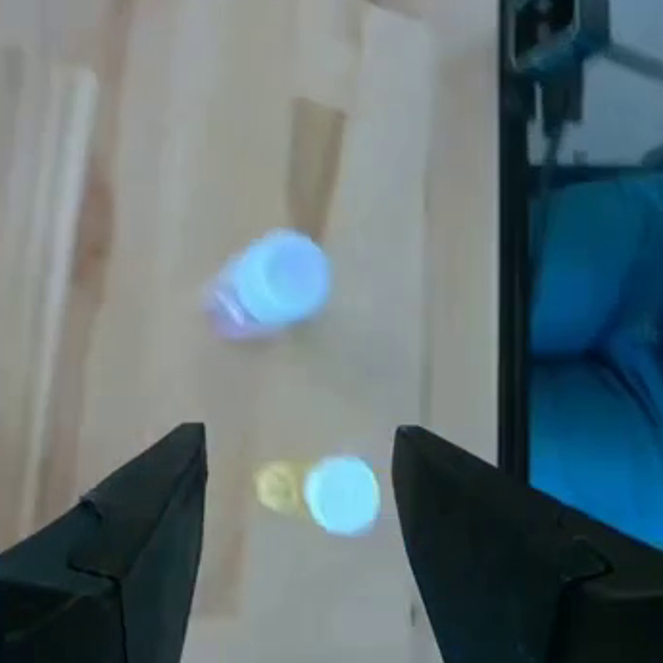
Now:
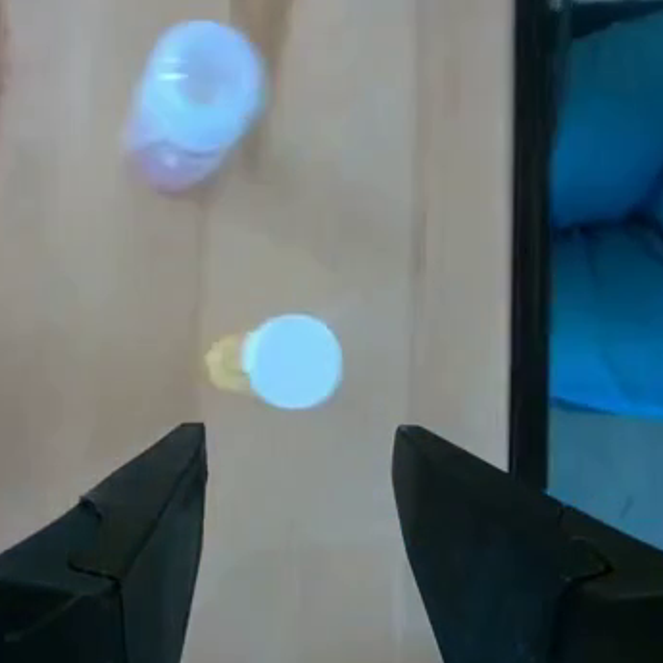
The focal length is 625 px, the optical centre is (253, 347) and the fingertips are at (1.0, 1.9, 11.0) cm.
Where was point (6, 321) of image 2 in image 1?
[103, 443]
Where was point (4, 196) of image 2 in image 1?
[105, 339]
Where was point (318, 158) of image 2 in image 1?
[351, 320]
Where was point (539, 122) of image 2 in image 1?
[520, 261]
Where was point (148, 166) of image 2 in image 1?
[225, 325]
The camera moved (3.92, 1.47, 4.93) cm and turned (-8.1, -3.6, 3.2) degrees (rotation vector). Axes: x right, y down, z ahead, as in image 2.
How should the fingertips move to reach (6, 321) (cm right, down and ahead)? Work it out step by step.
Same point in image 1: (103, 443)
Lens distortion: small
With the camera's turn undone = (103, 443) rotated by (8.1, 3.6, -3.2) degrees = (149, 360)
Disparity in x = 149 − 6 = 143 px
Pixels from centre = 149 − 253 = -104 px
Depth = (focal length × move right − pixels from centre × move ahead) / disparity = (625 × 3.92 − (-104) × 4.93) / 143 = (2450 − (-512.72)) / 143 = 2962.72 / 143 = 20.7 cm
Right of the camera = (x − centre x) × depth / focal length = (6 − 253) × 20.7 / 625 = -8.2 cm
Down from the camera = (y − centre y) × depth / focal length = (321 − 347) × 20.7 / 625 = -0.9 cm
From the fingertips = (right, down, depth) − fingertips = (-8.2, -0.9, 20.7) − (1.0, 1.9, 11.0) = (-9.2, -2.8, 9.7) cm
Between the fingers? no
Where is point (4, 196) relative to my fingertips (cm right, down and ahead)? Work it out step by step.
Same point in image 1: (105, 339)
Lens distortion: small
With the camera's turn undone = (105, 339) rotated by (8.1, 3.6, -3.2) degrees = (142, 258)
Disparity in x = 142 − 4 = 138 px
Pixels from centre = 142 − 253 = -111 px
Depth = (focal length × move right − pixels from centre × move ahead) / disparity = (625 × 3.92 − (-111) × 4.93) / 138 = (2450 − (-547.23)) / 138 = 2997.23 / 138 = 21.7 cm
Right of the camera = (x − centre x) × depth / focal length = (4 − 253) × 21.7 / 625 = -8.6 cm
Down from the camera = (y − centre y) × depth / focal length = (196 − 347) × 21.7 / 625 = -5.2 cm
From the fingertips = (right, down, depth) − fingertips = (-8.6, -5.2, 21.7) − (1.0, 1.9, 11.0) = (-9.6, -7.1, 10.7) cm
Between the fingers? no
